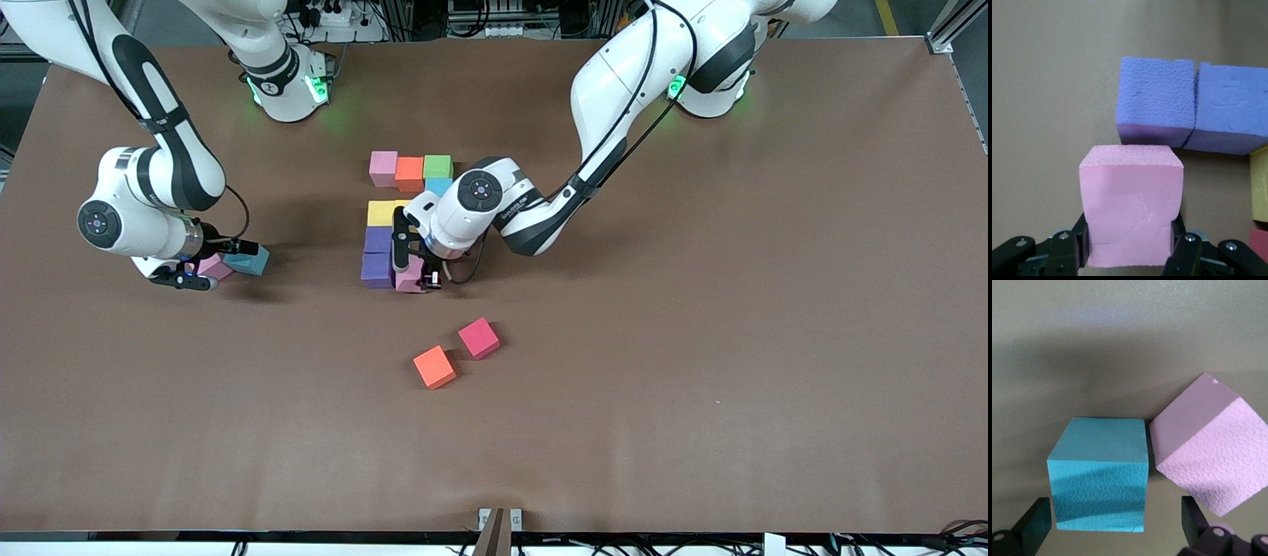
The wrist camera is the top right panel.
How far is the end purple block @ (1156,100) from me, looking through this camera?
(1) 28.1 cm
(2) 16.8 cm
2
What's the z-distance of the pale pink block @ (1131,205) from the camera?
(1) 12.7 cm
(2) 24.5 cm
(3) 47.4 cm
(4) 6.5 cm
1
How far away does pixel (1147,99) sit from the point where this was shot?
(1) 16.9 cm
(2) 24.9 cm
1
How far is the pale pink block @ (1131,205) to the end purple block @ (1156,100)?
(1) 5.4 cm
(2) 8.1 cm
2
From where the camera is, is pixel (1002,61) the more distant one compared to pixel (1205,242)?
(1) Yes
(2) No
1
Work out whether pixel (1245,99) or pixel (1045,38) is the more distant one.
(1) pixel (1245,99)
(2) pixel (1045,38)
2
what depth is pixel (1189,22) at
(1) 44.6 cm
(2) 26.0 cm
2
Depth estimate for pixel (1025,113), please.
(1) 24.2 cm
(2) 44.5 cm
1
